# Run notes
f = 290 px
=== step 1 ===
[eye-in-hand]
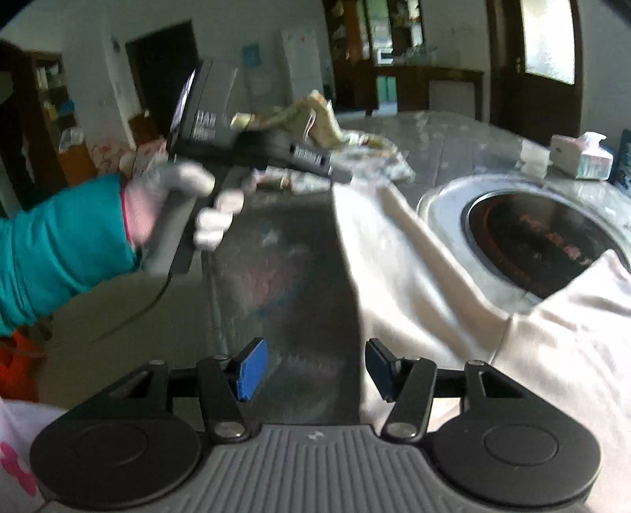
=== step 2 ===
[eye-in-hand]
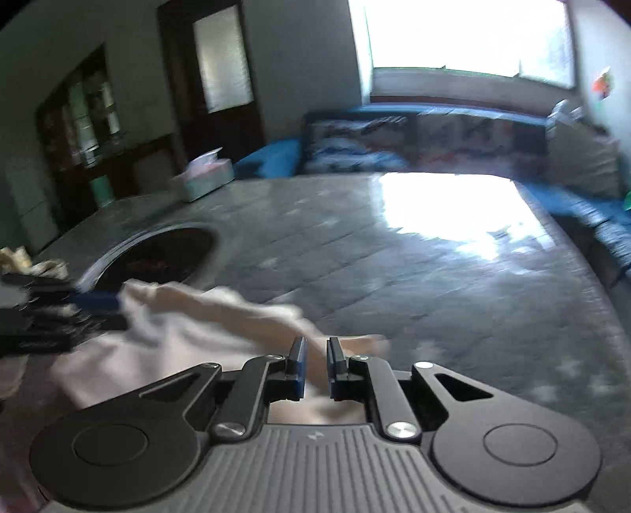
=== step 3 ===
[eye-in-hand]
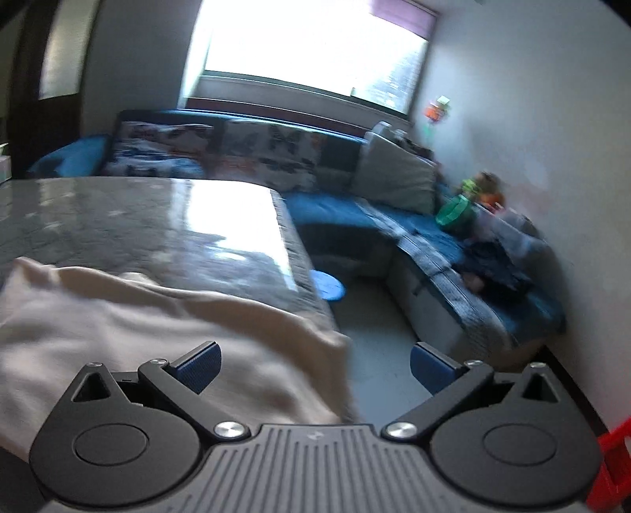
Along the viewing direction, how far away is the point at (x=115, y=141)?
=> 132.2cm.
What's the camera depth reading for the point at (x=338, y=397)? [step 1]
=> 16.2cm.
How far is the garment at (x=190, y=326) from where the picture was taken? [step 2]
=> 21.4cm.
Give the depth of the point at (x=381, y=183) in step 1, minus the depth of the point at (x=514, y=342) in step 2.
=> 14.4cm.
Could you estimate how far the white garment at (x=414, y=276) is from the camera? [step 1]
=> 22.5cm.
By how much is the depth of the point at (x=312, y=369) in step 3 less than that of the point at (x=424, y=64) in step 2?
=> 177.6cm.
